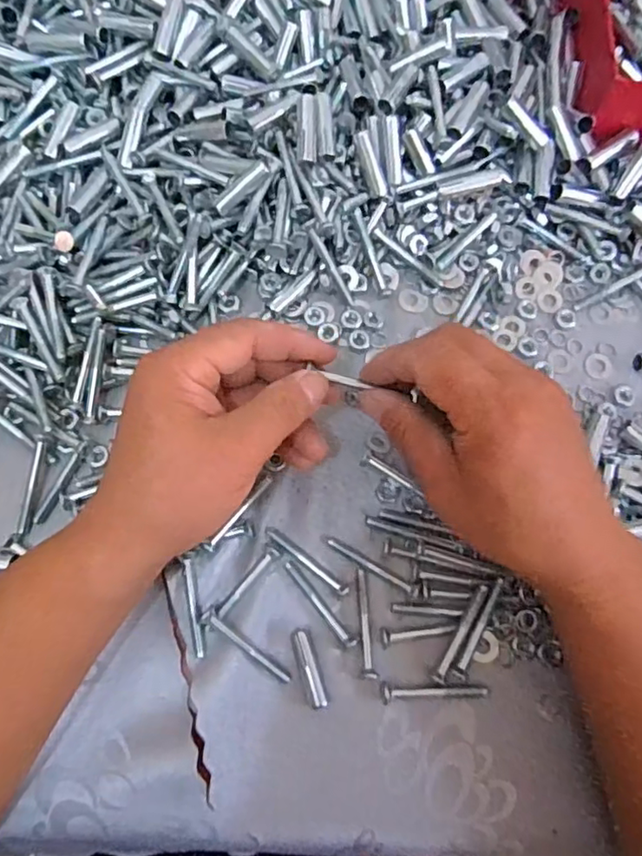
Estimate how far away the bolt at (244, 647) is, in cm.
32.2
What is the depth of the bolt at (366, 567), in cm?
33.7
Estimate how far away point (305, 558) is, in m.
0.337
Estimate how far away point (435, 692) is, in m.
0.316
